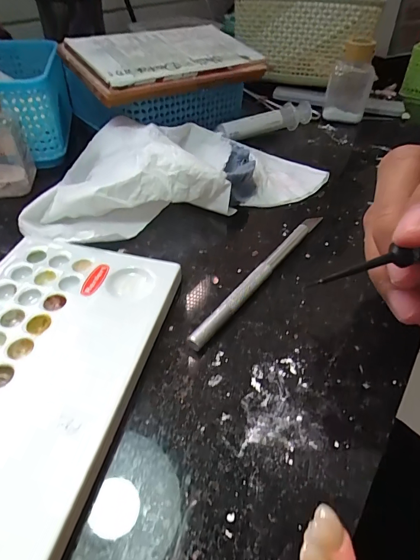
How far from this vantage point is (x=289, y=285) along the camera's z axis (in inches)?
7.93

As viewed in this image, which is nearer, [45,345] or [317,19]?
[45,345]

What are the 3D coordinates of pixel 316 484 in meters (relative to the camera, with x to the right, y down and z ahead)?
(0.038, 0.074, 0.129)

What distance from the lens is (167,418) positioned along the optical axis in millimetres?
144

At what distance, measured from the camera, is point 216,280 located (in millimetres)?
203

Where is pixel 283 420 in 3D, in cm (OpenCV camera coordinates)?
(3.0, 5.7, 14.6)

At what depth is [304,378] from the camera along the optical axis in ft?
0.52

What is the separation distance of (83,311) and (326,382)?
117mm

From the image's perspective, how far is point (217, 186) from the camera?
0.770 feet

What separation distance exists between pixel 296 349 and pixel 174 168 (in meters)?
0.13

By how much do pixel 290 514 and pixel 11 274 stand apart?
16.7 centimetres

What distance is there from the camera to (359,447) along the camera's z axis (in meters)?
0.14

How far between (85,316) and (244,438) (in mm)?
90

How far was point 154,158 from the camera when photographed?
0.739 feet

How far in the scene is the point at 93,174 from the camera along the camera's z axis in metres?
0.26

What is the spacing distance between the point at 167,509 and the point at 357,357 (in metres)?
0.10

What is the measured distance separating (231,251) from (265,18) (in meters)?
0.33

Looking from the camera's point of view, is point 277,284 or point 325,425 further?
point 277,284

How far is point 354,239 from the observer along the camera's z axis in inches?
9.18

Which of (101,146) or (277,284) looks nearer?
(277,284)

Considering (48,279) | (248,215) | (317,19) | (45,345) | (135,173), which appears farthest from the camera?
(317,19)

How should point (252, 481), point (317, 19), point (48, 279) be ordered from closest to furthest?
point (252, 481), point (48, 279), point (317, 19)

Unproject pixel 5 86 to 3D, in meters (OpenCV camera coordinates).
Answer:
(-0.141, -0.133, 0.247)
